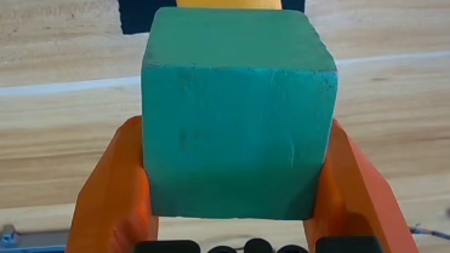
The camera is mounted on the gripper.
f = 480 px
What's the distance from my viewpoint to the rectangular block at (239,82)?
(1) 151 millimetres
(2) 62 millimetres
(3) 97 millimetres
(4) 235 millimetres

(3)

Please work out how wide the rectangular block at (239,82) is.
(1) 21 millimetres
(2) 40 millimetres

(2)

